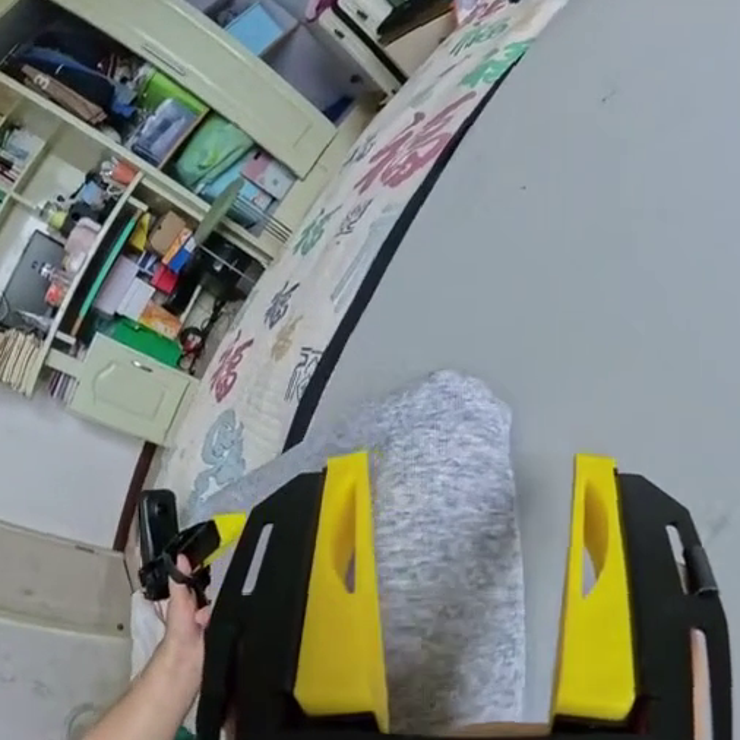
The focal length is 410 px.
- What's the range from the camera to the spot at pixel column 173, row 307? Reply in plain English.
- Along the camera's viewing axis, the spot at pixel column 173, row 307 is 3.958 m out.
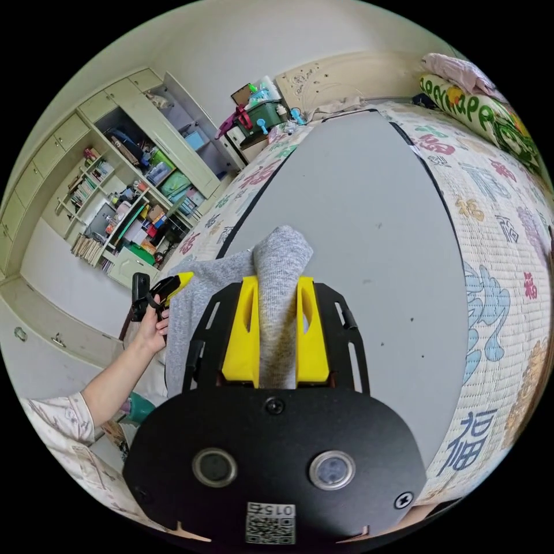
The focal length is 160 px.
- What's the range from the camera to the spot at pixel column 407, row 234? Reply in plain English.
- Along the camera's viewing axis, the spot at pixel column 407, row 234 is 0.266 m out.
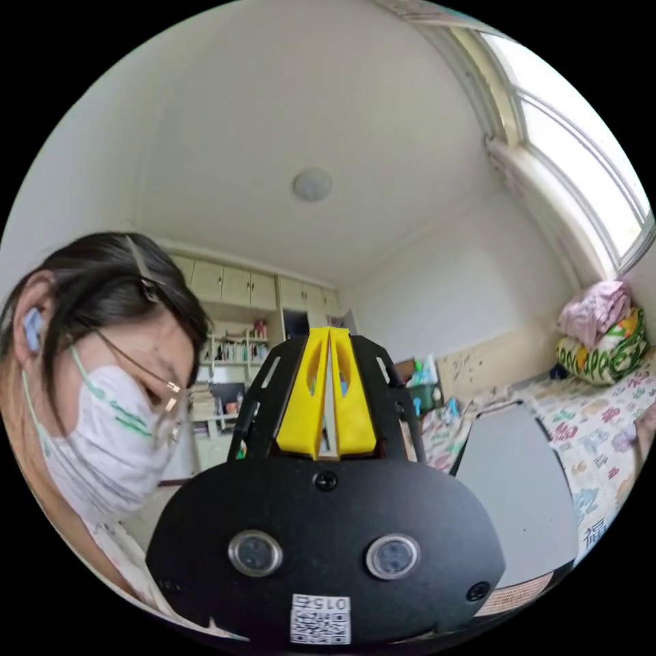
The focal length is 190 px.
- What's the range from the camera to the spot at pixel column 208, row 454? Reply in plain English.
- Along the camera's viewing axis, the spot at pixel column 208, row 454 is 2.566 m out.
